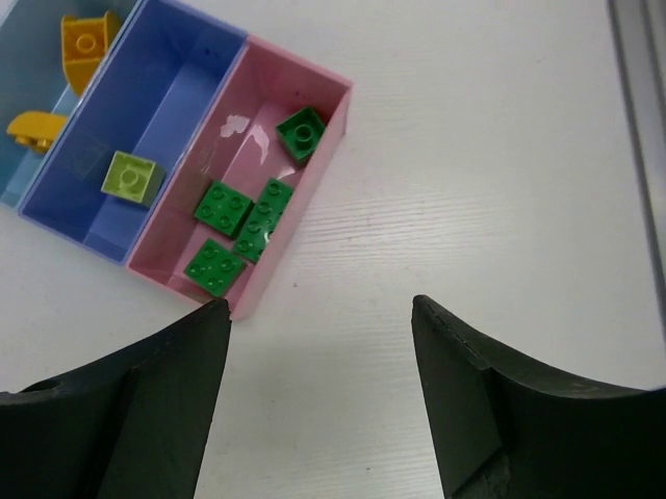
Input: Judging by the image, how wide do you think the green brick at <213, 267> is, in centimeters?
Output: about 3 centimeters
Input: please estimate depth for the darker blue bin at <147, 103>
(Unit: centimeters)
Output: about 31 centimeters
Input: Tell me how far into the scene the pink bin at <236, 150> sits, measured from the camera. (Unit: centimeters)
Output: about 32 centimeters
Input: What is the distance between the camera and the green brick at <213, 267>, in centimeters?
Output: about 29 centimeters
